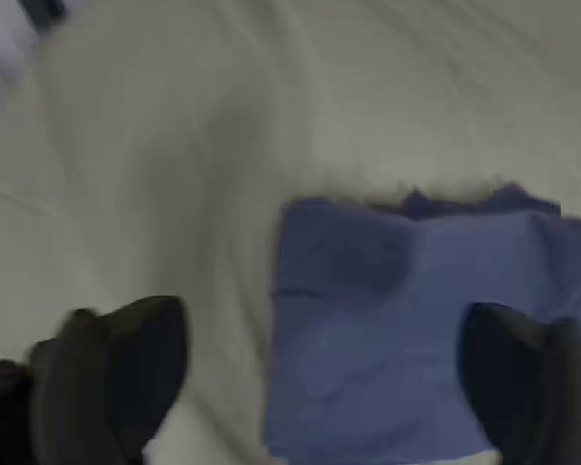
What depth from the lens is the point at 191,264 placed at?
20.6cm

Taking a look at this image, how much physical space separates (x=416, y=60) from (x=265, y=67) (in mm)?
141

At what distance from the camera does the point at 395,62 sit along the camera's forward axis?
258mm

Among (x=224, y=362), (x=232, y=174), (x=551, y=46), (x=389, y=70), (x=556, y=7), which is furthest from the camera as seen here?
(x=556, y=7)

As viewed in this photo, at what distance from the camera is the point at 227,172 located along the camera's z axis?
0.223 meters

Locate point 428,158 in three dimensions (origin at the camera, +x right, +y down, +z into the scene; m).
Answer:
(0.105, -0.054, 0.233)

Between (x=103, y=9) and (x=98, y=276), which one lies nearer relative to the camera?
(x=98, y=276)

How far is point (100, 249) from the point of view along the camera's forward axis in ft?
0.670

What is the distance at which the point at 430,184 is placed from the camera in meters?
0.228

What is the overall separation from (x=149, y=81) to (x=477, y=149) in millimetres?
281

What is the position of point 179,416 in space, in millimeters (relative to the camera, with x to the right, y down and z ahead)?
(-68, 114, 180)

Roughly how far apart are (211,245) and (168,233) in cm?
3.1

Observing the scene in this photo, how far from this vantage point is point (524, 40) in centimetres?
29.0

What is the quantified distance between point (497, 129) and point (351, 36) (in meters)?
0.161

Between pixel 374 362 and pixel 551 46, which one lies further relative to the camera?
pixel 551 46

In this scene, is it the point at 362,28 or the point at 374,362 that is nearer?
the point at 374,362

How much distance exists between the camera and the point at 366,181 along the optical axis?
0.225 m

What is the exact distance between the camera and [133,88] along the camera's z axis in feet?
0.779

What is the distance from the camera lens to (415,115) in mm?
243

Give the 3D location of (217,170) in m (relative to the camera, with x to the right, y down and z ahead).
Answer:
(-0.051, -0.041, 0.223)

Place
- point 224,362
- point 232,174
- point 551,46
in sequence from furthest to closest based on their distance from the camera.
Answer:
point 551,46 → point 232,174 → point 224,362

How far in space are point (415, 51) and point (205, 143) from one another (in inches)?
8.38

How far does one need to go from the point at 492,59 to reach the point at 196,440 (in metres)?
0.421
